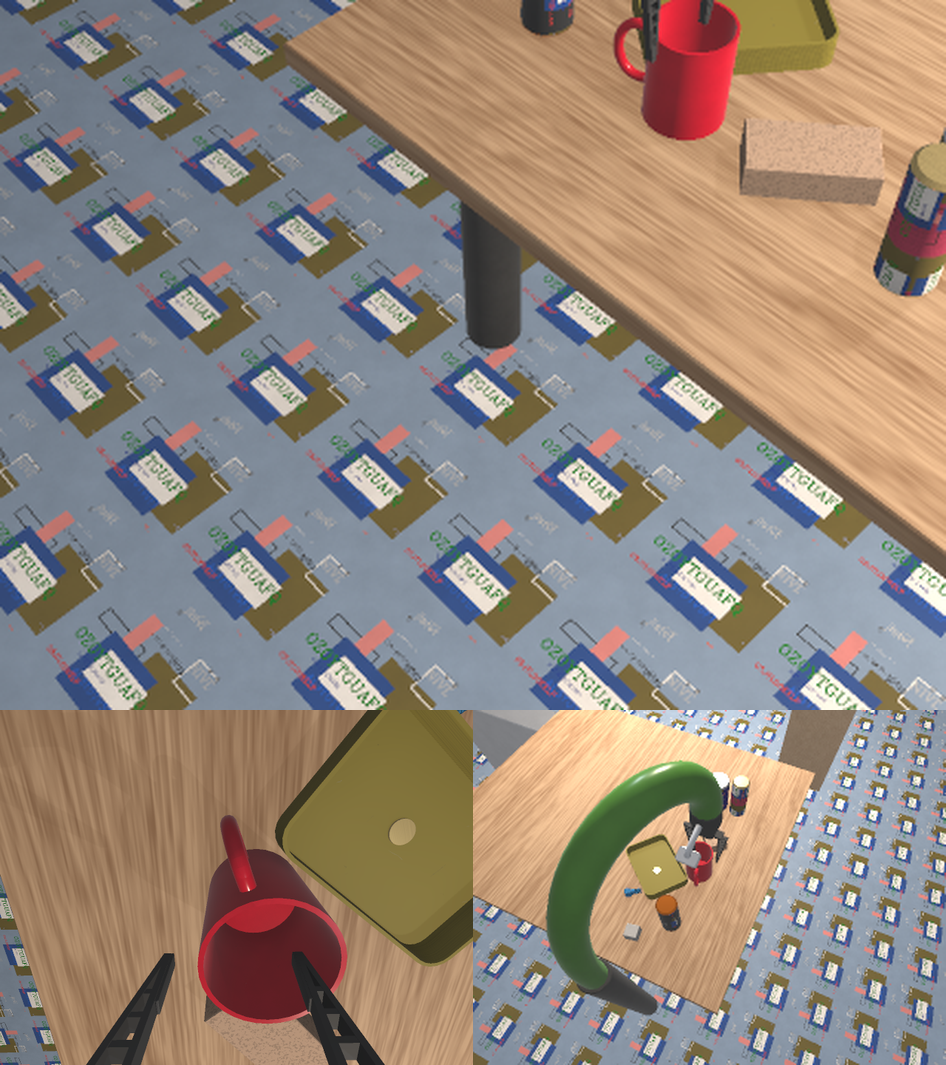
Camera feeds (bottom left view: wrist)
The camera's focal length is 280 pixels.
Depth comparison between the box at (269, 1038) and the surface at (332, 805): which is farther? The box at (269, 1038)
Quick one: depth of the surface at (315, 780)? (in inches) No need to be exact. 8 in
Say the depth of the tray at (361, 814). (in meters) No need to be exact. 0.22 m
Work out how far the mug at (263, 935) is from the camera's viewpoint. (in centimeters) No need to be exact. 25 cm
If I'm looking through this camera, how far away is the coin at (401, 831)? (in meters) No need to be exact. 0.22 m
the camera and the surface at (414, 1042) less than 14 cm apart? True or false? False
